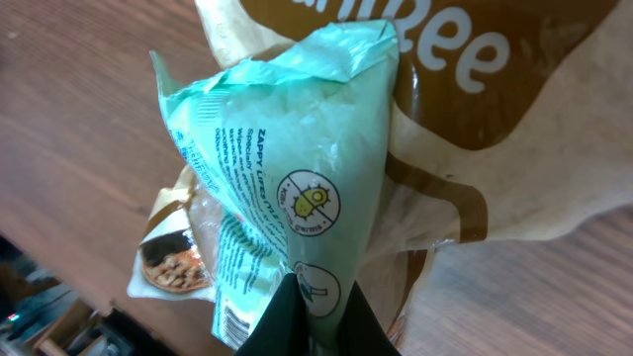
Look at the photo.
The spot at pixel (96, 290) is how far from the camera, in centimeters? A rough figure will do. 36 cm.
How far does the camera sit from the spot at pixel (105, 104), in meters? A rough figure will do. 0.19 m.
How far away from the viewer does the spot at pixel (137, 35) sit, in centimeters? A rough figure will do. 15 cm.
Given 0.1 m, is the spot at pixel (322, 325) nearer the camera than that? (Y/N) Y.
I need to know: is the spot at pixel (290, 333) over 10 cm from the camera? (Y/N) N.
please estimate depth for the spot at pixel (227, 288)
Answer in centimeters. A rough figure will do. 11 cm.
